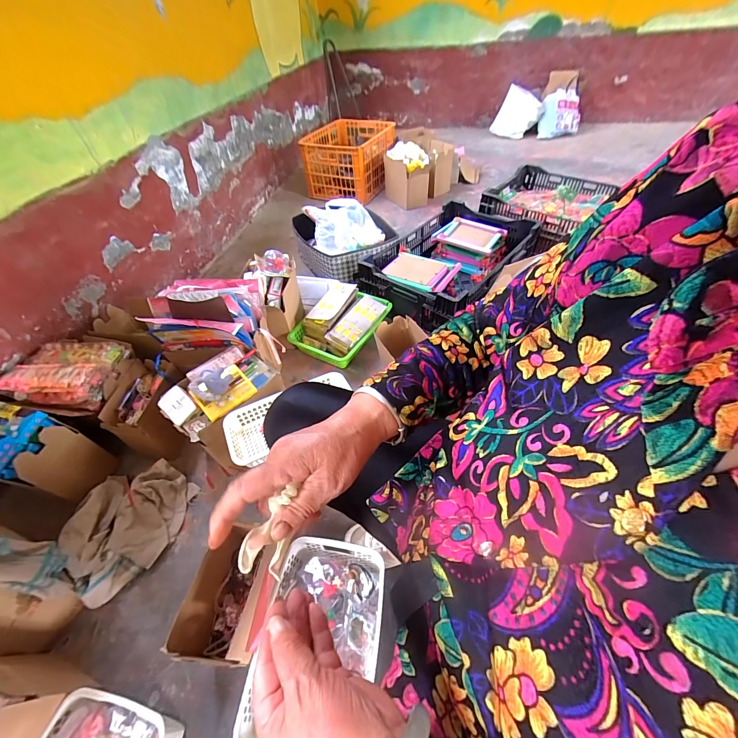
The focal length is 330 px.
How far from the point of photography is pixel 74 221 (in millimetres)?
996

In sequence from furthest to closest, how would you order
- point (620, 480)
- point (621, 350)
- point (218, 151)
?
point (218, 151), point (621, 350), point (620, 480)

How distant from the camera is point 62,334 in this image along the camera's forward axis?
99.8cm

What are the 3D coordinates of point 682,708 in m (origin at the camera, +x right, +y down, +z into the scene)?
(0.110, 0.119, 0.116)

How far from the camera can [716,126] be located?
0.165 meters

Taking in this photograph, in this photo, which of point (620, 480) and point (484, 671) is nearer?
point (620, 480)

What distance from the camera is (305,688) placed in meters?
0.207

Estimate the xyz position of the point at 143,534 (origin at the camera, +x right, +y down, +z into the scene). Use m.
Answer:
(-0.509, 0.374, 0.748)

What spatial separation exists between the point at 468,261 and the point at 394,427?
3.995 ft

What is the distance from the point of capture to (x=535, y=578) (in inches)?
6.98

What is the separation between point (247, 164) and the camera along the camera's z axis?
6.541 ft

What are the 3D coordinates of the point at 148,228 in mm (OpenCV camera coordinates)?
(-844, -538, 1270)

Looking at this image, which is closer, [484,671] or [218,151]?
[484,671]

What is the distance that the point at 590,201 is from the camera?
1.389m

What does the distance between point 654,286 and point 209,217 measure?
186.8cm

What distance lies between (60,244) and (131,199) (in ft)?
1.118

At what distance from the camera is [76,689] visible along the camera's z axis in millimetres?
543

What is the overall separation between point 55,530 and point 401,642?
3.558ft

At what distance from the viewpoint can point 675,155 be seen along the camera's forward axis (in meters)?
0.173

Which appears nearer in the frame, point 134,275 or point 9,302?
point 9,302

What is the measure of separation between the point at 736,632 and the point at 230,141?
2.332 m

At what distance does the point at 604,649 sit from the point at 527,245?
1.339 metres

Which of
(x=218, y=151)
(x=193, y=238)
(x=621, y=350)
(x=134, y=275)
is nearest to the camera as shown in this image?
(x=621, y=350)
